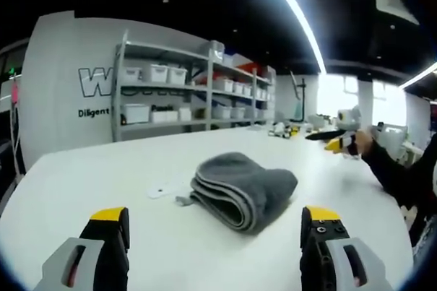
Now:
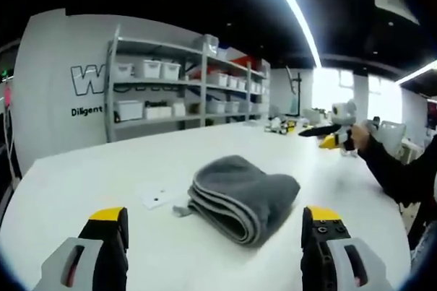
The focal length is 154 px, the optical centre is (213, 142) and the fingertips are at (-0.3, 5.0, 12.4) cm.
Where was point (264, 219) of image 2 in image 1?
[260, 204]
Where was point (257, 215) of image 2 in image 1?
[254, 200]
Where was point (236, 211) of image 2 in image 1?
[234, 196]
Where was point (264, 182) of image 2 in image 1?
[263, 174]
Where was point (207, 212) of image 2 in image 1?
[208, 201]
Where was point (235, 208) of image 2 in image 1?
[233, 194]
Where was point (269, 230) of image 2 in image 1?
[267, 218]
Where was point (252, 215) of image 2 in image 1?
[249, 200]
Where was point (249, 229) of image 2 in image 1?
[246, 214]
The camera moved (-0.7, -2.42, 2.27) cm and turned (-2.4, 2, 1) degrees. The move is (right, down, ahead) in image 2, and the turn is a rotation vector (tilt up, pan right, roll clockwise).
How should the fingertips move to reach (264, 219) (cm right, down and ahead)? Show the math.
In image 1: (260, 204)
Lens distortion: too large to triangulate
Depth ≈ 18.2 cm
Right of the camera ≈ 6.9 cm
Down from the camera ≈ 10.4 cm
From the fingertips = (right, down, depth) - fingertips = (6.9, 10.4, 18.2) - (-0.3, 5.0, 12.4) = (7.2, 5.4, 5.8) cm
Between the fingers? no
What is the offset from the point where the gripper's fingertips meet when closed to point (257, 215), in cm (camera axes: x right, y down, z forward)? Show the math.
In image 1: (254, 200)
Lens distortion: too large to triangulate
Depth ≈ 18.0 cm
Right of the camera ≈ 5.9 cm
Down from the camera ≈ 9.5 cm
From the fingertips = (right, down, depth) - fingertips = (5.9, 9.5, 18.0) - (-0.3, 5.0, 12.4) = (6.2, 4.5, 5.6) cm
Between the fingers? no
